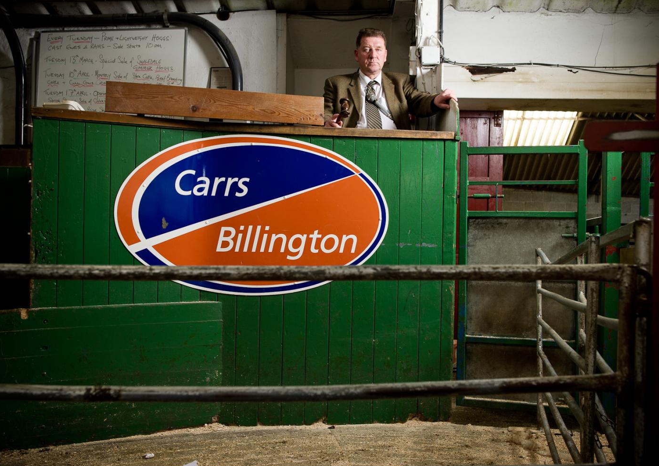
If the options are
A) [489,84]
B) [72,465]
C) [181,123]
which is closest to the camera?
[72,465]

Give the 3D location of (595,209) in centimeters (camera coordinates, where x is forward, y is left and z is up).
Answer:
(765, -494, 43)

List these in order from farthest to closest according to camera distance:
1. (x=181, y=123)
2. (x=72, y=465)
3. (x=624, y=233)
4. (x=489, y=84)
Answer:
(x=489, y=84) → (x=181, y=123) → (x=72, y=465) → (x=624, y=233)

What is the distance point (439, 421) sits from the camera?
2789 millimetres

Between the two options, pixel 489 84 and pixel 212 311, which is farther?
pixel 489 84

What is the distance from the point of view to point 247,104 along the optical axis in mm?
2564

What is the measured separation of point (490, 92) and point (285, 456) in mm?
3458

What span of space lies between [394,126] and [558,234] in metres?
1.56

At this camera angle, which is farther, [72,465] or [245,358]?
[245,358]

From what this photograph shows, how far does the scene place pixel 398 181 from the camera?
2.79 m

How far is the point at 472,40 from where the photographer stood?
3929 mm

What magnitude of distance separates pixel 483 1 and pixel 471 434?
3699 millimetres

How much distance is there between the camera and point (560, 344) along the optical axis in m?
1.88

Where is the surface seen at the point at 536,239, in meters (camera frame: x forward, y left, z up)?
(3.33, -1.66, -0.05)

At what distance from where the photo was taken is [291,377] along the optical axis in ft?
9.08

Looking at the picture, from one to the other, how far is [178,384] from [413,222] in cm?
177

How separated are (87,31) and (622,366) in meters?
5.34

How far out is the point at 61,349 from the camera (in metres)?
2.48

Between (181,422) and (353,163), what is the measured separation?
1.93 meters

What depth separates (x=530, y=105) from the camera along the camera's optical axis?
4059 mm

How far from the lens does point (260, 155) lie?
2.67 m

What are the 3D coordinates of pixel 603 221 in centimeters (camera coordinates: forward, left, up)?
(307, -204, 9)

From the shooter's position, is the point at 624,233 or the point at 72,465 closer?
the point at 624,233
